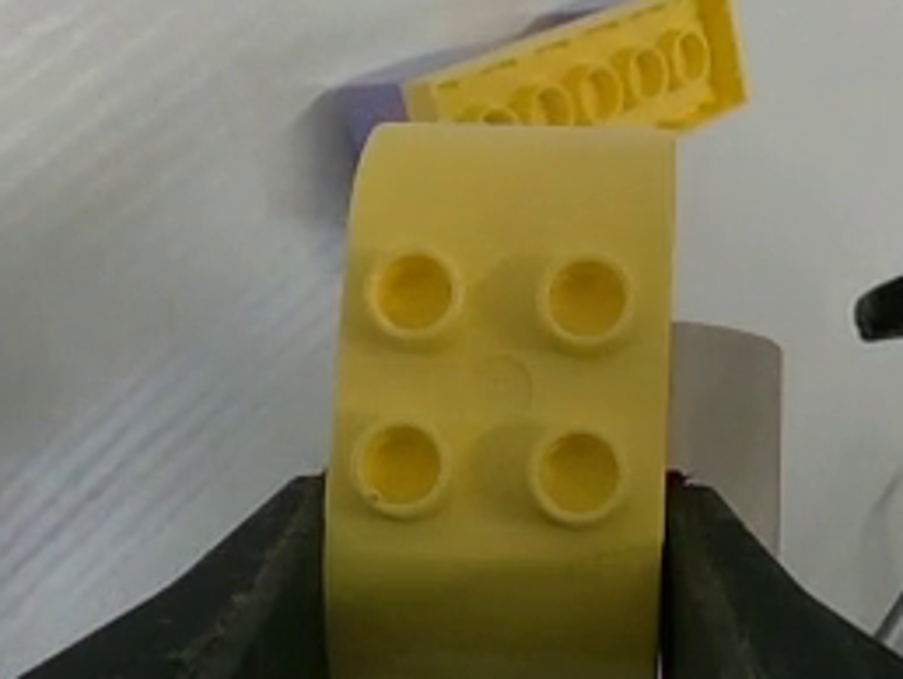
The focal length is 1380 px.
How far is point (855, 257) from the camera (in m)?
0.428
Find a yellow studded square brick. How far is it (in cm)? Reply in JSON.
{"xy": [505, 309], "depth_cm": 12.9}
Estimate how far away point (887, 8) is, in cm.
42.9
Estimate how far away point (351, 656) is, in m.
0.131
